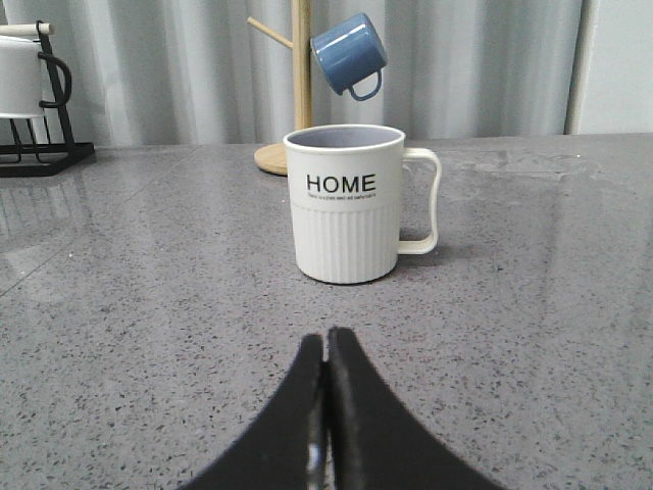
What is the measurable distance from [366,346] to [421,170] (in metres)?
0.363

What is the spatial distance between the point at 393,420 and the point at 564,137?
761 millimetres

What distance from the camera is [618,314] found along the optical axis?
0.988ft

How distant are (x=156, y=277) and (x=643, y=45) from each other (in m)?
0.712

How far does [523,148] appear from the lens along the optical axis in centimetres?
68.7

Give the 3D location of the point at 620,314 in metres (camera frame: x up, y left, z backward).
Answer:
(-0.048, -0.177, -0.301)

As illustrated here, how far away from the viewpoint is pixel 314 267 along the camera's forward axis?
348 mm

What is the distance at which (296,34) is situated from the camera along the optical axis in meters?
0.570

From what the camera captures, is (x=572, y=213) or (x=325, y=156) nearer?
(x=325, y=156)

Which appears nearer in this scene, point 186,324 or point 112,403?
point 112,403

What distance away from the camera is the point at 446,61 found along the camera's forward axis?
0.754 metres

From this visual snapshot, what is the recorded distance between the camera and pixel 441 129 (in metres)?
0.797

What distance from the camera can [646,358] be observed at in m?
0.263

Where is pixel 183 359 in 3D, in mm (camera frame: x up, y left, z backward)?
(-69, 76, -274)

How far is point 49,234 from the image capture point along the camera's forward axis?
448 millimetres

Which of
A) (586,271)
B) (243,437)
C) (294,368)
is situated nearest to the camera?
(243,437)

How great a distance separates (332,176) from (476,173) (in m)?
0.324

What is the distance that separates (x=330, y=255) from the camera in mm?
339

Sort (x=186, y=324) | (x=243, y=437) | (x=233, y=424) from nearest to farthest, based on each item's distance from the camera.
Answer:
(x=243, y=437)
(x=233, y=424)
(x=186, y=324)

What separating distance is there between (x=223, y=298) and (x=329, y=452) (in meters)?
0.257

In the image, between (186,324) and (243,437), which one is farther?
(186,324)

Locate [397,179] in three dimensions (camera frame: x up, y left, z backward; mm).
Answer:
(36, -49, -334)

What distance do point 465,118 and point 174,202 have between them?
18.77 inches
